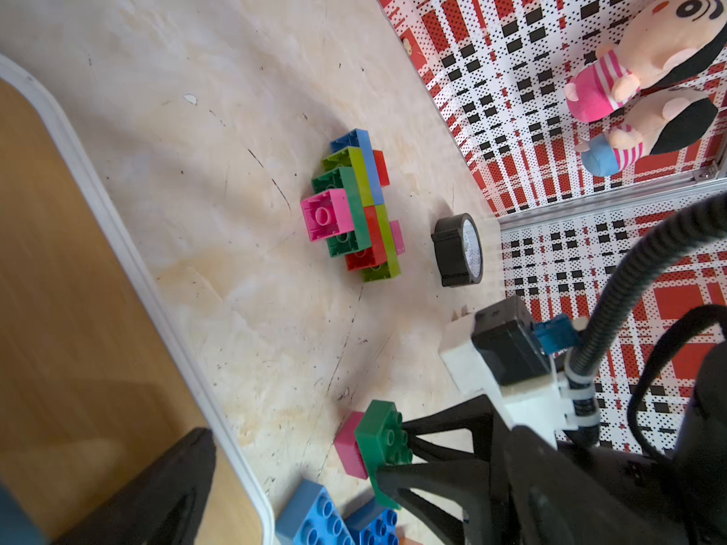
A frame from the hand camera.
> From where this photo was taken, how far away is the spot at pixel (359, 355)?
Around 10.9 inches
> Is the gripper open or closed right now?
Closed on a green block
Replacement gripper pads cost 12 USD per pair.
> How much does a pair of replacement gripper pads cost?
A pair of replacement gripper pads costs 12 USD.
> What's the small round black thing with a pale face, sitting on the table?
It looks like a small dial or gauge in a black round case.
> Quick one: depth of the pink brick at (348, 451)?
Around 9.1 inches
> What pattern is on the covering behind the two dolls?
It has a red, black and white checked pattern.
